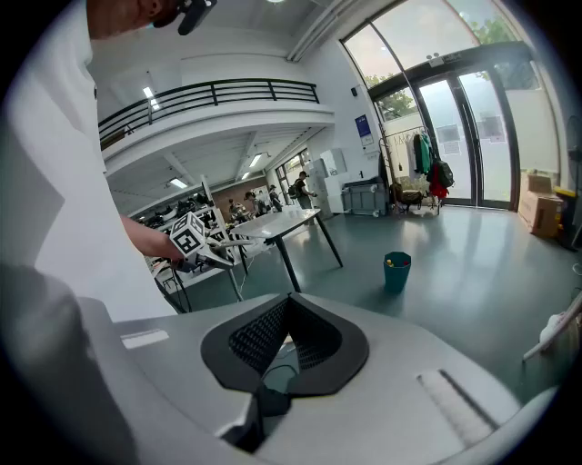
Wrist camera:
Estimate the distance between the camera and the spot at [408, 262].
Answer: 0.85 m
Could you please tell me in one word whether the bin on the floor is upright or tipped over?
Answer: Upright
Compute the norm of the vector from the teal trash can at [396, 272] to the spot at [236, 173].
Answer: 5.29 m
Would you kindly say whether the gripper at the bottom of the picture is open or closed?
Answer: It is open
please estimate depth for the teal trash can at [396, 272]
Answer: 0.81 m
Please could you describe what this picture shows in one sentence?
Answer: A wide-angle view from a gripper shows a bright indoor workspace with a green-grey floor, a white table, a teal bin, clothes hanging near large glass doors, and several people in the background.
